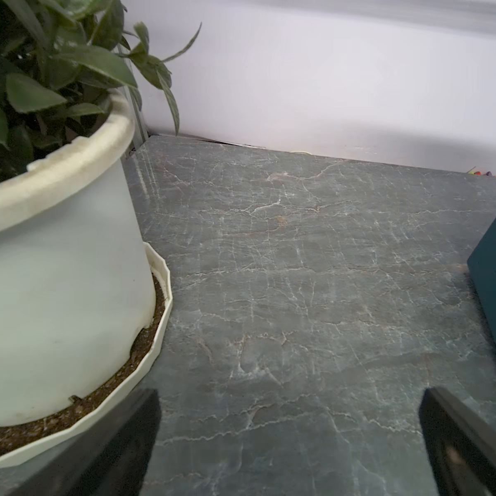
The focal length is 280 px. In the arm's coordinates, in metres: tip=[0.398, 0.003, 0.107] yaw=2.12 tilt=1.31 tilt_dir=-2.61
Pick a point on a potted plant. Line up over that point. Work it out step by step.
Potted plant: at (13, 279)
Spot straight below the gripper: (272, 472)
Offset right in the picture ≈ -0.109 m
Offset up in the picture ≈ 0.036 m
Picture right, in the arm's axes = (cos(yaw), sin(yaw)) = (cos(2.12), sin(2.12)) = (-0.522, 0.853)
Picture up, in the arm's axes = (-sin(yaw), cos(yaw)) = (-0.853, -0.522)
Move = offset right × picture right + offset up × picture up = -0.109 × (-0.522, 0.853) + 0.036 × (-0.853, -0.522) = (0.026, -0.112) m
New position = tip + move = (0.398, 0.003) + (0.026, -0.112) = (0.424, -0.109) m
Length of the move = √(0.026² + (-0.112)²) = 0.115 m
Lined up already (within 0.02 m)? 0.115 ≥ 0.02, so no
